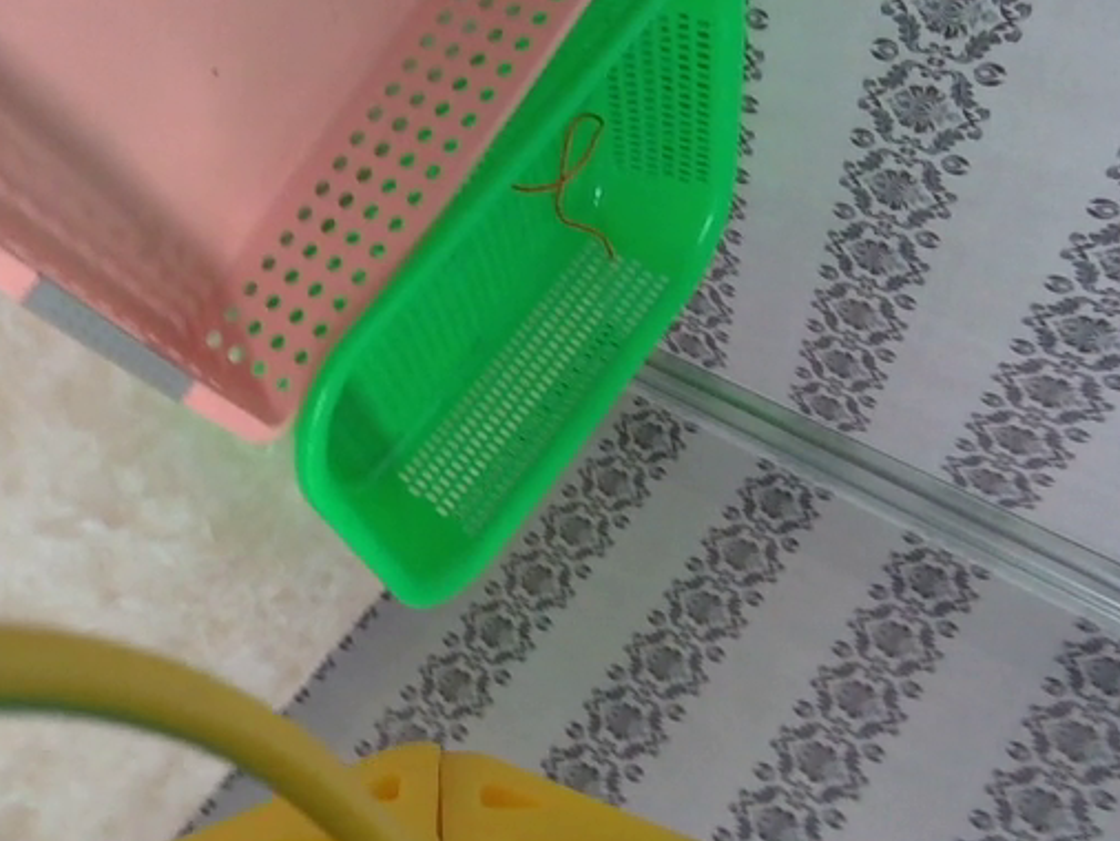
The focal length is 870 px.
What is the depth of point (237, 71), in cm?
37.2
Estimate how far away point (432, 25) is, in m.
0.42
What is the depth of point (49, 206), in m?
0.34
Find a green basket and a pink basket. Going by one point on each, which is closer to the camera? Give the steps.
Green basket: pixel (496, 350), depth ≈ 63.7 cm
Pink basket: pixel (200, 133), depth ≈ 37.2 cm
Compare the depths: 37.2 < 63.7
Closer: pink basket
